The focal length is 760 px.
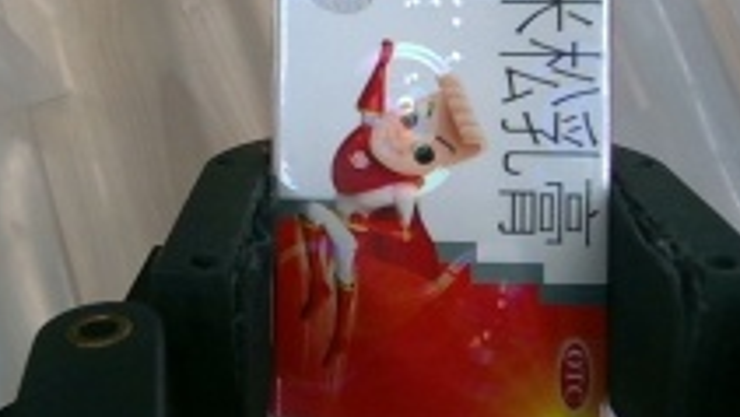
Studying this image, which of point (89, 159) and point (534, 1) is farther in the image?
point (89, 159)

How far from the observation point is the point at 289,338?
0.093 metres

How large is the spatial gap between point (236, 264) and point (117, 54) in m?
0.222

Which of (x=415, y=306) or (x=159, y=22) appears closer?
(x=415, y=306)

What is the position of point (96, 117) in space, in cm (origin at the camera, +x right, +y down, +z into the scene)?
(-9.9, -3.3, 27.1)

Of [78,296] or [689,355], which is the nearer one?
[689,355]

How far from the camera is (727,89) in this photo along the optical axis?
0.977 feet

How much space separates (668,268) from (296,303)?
42mm

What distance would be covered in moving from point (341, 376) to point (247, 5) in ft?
0.709

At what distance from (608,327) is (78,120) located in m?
0.227

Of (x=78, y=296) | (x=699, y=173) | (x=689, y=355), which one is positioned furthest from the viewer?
(x=699, y=173)

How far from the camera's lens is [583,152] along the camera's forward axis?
0.092m

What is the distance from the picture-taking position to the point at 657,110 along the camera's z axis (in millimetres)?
294

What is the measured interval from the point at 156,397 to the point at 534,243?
0.160 feet

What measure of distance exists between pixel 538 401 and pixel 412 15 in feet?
0.160

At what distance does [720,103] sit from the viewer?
297mm

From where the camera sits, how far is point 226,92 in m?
0.277

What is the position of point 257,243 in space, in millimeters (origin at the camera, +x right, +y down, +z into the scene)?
(-12, 4, 85)

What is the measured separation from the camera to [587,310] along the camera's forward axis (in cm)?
9.2

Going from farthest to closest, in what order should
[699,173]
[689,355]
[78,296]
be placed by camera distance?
[699,173], [78,296], [689,355]

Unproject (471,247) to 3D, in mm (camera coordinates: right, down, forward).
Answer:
(12, 4, 92)

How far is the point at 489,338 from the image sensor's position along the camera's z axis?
9.3 cm

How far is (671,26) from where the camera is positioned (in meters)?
0.299
